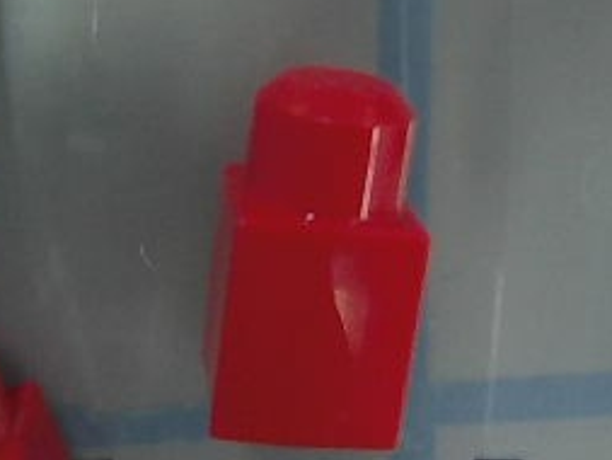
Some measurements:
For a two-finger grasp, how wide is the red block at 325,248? roughly 32 mm
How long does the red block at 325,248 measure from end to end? roughly 60 mm
